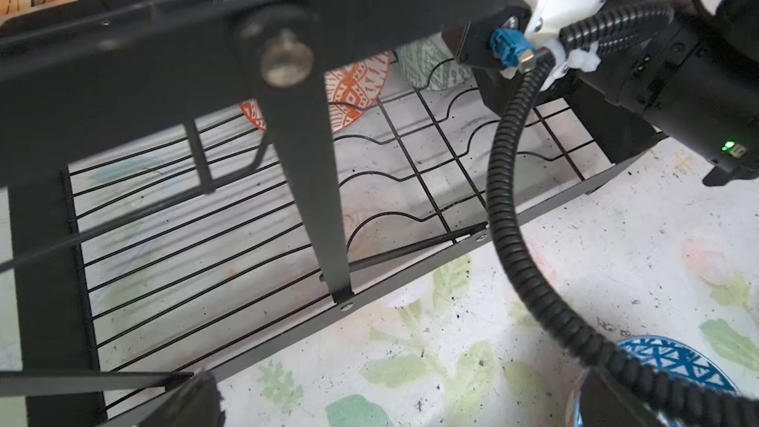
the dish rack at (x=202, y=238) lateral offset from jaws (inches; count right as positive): -5.9
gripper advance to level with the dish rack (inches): 6.9
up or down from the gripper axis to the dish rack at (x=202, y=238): down
